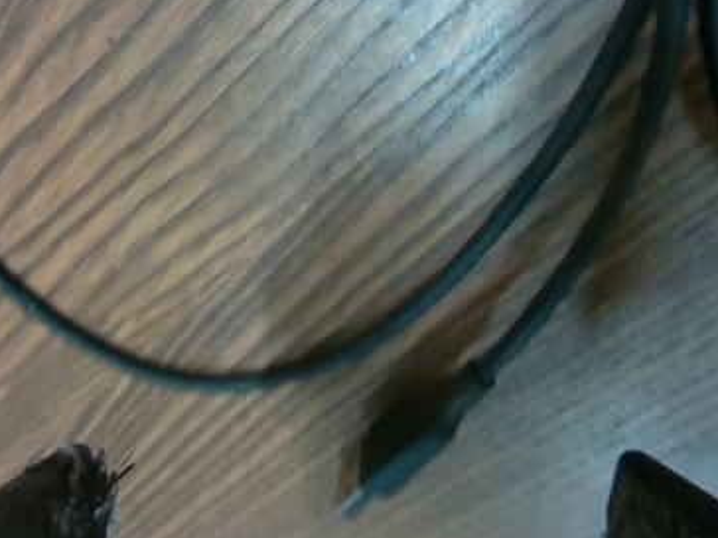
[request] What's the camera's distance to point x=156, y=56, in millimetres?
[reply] 131mm.
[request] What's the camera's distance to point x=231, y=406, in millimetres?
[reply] 156mm.
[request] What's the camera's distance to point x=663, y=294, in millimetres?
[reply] 116mm.
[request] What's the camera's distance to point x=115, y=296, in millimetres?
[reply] 155mm.
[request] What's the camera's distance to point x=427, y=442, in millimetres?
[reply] 132mm.
